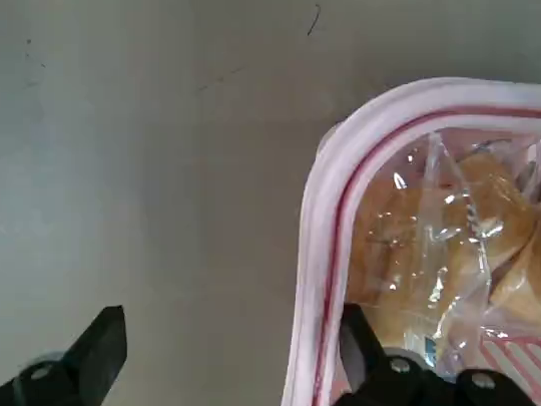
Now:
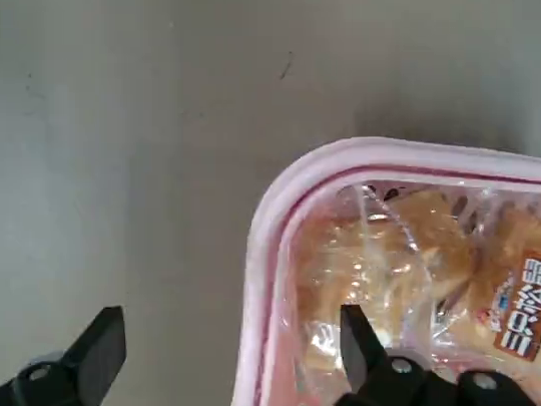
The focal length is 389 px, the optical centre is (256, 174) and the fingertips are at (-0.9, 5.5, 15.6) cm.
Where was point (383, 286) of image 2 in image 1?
[440, 263]
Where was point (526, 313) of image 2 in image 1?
out of view
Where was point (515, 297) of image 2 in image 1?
out of view
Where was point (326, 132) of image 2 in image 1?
[356, 95]
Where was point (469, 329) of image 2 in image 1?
[534, 304]
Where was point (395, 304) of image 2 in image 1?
[450, 284]
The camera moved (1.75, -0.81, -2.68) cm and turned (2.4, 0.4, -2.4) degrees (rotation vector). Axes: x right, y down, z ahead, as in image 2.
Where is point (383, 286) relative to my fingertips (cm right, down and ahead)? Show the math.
Same point in image 1: (440, 263)
Lens distortion: small
Corrected for the turn = (440, 263) rotated by (-2.4, -0.4, 2.4) degrees = (434, 288)
Disparity in x = 434 − 383 = 51 px
Pixels from centre = 434 − 256 = 178 px
Depth = (focal length × move right − pixels from centre × move ahead) ÷ disparity = (389 × 1.75 − 178 × (-2.68)) ÷ 51 = (680.75 − (-477.04)) ÷ 51 = 1157.79 ÷ 51 = 22.7 cm
Right of the camera = (x − centre x) × depth ÷ focal length = (383 − 256) × 22.7 ÷ 389 = 7.4 cm
Down from the camera = (y − centre y) × depth ÷ focal length = (286 − 174) × 22.7 ÷ 389 = 6.5 cm
Offset = (right, down, depth) − fingertips = (7.4, 6.5, 22.7) − (-0.9, 5.5, 15.6) = (8.3, 1.0, 7.1) cm
If I closed now, would that point be between the fingertips? no
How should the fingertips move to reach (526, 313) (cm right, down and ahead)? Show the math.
Same point in image 1: out of view, so can't triangulate
Depth ≈ 20.2 cm
Right of the camera ≈ 14.2 cm
Down from the camera ≈ 7.3 cm
Offset = (right, down, depth) − fingertips = (14.2, 7.3, 20.2) − (-0.9, 5.5, 15.6) = (15.1, 1.8, 4.6) cm
If I closed now, would that point be between the fingertips? no
